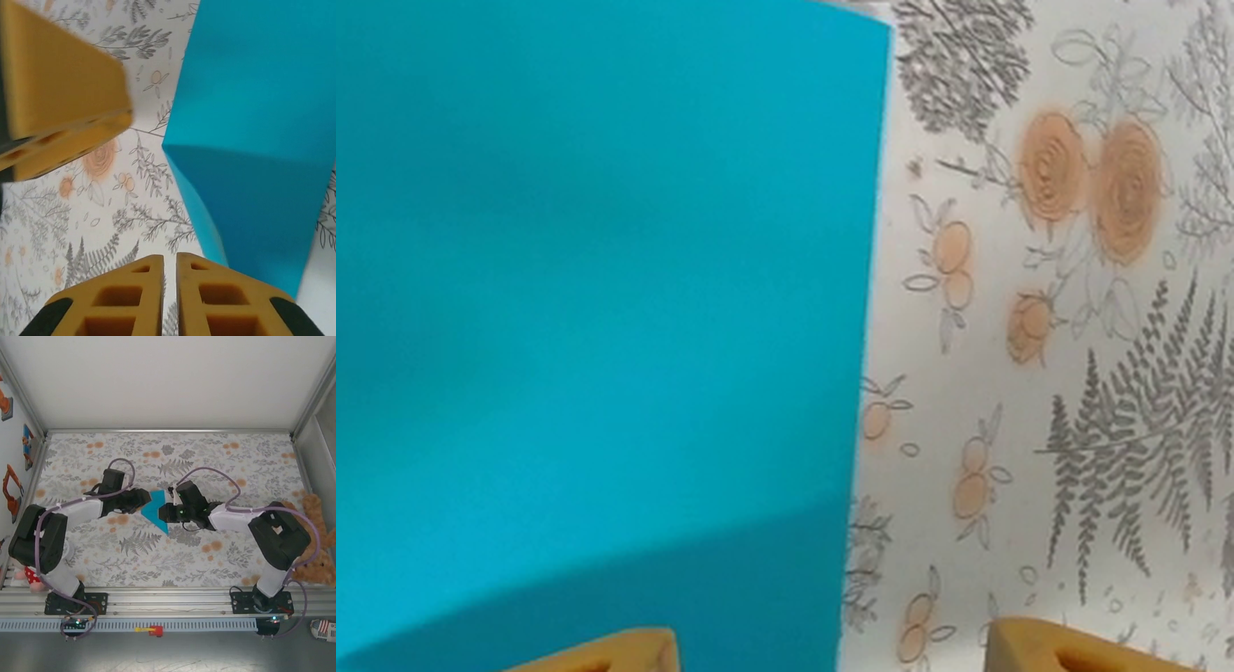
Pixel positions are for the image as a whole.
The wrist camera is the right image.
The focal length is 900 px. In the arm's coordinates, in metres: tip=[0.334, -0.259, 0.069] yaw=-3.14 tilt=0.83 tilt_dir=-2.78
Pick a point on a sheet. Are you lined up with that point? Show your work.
Sheet: at (597, 309)
Spot straight below the gripper: (544, 517)
Error right in the image ≈ 0.011 m
Error up in the image ≈ 0.030 m
Image right, in the arm's axes = (cos(yaw), sin(yaw)) = (cos(-3.14), sin(-3.14)) = (-1.000, -0.002)
Image up, in the arm's axes = (-sin(yaw), cos(yaw)) = (0.002, -1.000)
Move = error right · image right + error up · image up = 0.011 · (-1.000, -0.002) + 0.030 · (0.002, -1.000) = (-0.011, -0.030) m
New position = tip + move = (0.334, -0.259) + (-0.011, -0.030) = (0.323, -0.289) m
Distance to move = √((-0.011)² + (-0.030)²) = 0.032 m
Lined up (within 0.02 m)? 0.032 ≥ 0.02, so no
